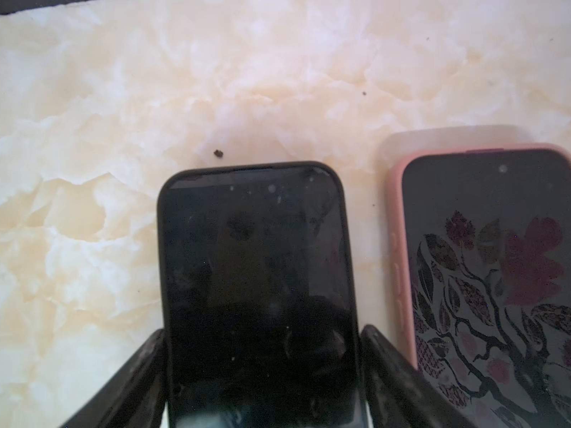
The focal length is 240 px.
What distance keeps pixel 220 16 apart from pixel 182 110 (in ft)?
0.165

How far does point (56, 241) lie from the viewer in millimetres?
105

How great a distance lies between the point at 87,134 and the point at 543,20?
0.753ft

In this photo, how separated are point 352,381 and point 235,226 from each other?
0.235ft

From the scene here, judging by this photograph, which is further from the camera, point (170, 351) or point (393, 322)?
point (393, 322)

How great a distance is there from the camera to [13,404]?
0.328 feet

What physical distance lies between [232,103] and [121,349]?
0.118 metres

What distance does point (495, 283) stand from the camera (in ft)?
0.343

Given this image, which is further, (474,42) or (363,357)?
(474,42)

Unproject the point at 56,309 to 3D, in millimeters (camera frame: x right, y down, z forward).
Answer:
(-105, 41, 103)

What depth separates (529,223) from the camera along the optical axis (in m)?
0.106

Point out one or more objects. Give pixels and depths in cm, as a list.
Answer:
- pink-cased phone (499, 278): 10.5 cm
- black-cased phone (254, 259): 9.5 cm

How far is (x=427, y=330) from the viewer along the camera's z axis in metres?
0.102

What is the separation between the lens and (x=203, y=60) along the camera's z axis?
114 mm

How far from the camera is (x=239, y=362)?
92 mm

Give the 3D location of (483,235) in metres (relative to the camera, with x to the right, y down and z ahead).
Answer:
(0.080, 0.008, 0.105)

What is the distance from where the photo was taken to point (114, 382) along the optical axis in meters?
0.065

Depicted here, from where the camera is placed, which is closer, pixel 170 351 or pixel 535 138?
pixel 170 351
